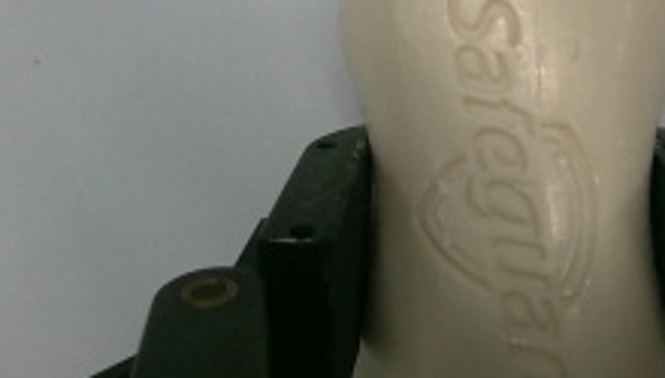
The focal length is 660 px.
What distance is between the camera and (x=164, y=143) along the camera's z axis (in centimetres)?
13.2

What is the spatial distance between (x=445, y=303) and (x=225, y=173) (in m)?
0.07

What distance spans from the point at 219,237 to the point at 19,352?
0.04m

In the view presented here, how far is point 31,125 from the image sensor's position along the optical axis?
137 mm

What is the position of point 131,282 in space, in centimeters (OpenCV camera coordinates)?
(-3.6, 1.7, 13.1)

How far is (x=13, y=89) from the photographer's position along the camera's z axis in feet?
0.46

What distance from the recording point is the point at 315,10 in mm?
130

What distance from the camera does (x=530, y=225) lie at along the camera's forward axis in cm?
7.0

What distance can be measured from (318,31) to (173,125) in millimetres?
33

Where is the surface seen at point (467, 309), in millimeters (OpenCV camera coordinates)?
(15, 13, 71)

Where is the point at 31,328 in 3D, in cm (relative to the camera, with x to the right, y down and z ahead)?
(-5.3, 2.5, 13.3)

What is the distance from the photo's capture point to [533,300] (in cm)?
6.9

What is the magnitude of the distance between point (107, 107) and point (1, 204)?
26 millimetres

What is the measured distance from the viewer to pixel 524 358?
6.9 centimetres

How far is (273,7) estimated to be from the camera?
132 millimetres

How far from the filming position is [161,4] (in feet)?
0.45
